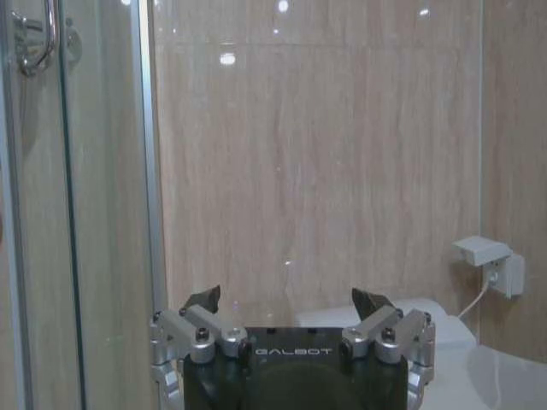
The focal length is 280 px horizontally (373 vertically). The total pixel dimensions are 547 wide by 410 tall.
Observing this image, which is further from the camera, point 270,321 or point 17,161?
point 270,321

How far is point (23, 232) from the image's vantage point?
35.6cm

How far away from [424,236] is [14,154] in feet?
3.11

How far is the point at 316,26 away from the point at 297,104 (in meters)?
0.19

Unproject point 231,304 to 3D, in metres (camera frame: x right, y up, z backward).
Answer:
(-0.120, -0.200, -0.774)

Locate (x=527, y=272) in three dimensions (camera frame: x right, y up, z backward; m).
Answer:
(0.714, -0.132, -0.764)

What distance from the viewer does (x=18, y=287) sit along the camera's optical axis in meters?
0.34

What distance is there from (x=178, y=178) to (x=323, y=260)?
453 millimetres

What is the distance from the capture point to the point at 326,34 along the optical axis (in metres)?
0.82

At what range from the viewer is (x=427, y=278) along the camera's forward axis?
33.16 inches

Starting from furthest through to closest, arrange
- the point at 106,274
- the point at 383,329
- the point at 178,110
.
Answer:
the point at 178,110
the point at 106,274
the point at 383,329

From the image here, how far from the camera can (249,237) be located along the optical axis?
791 millimetres

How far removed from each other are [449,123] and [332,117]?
1.255ft

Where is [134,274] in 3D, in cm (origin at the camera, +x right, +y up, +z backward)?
(-32.4, -11.4, -64.3)

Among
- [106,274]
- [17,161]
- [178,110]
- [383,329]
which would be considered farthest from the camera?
[178,110]

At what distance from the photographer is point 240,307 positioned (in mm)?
778

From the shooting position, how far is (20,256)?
0.35 meters

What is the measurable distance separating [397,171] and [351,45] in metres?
0.32

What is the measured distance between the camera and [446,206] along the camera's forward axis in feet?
2.80

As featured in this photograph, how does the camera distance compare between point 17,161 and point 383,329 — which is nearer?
point 383,329

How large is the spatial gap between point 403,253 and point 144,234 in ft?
2.43

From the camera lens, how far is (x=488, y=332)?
88.5 cm
